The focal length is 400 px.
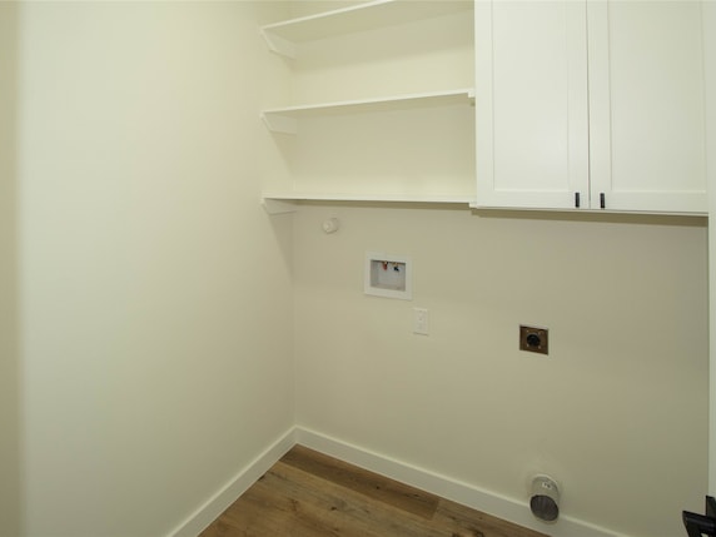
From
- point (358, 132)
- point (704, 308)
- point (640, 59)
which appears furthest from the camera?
point (358, 132)

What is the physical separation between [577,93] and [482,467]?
5.53 feet

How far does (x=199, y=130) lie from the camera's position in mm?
1711

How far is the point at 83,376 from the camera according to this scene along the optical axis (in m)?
1.37

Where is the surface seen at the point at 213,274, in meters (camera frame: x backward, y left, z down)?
(-1.83, 0.66, 0.03)

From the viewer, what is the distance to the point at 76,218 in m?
1.32

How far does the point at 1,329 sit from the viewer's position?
3.83 feet

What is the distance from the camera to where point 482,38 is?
1.40 m

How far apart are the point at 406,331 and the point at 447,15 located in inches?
59.7

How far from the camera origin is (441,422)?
2036 mm

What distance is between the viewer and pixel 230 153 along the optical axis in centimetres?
187

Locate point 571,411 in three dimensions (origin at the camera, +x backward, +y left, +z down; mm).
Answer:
(-1724, -934, 624)

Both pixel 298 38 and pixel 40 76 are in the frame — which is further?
pixel 298 38

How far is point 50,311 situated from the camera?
127 cm

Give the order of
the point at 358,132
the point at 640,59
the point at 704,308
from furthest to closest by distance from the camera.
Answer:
the point at 358,132
the point at 704,308
the point at 640,59

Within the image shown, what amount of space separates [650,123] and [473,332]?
1.09 m

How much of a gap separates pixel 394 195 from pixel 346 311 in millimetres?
729

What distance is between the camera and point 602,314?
1631 mm

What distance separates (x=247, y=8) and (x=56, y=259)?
144cm

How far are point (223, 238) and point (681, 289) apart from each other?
74.9 inches

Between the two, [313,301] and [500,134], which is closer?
[500,134]

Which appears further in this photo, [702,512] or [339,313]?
[339,313]

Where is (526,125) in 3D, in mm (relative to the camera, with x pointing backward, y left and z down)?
(-1346, -574, -486)
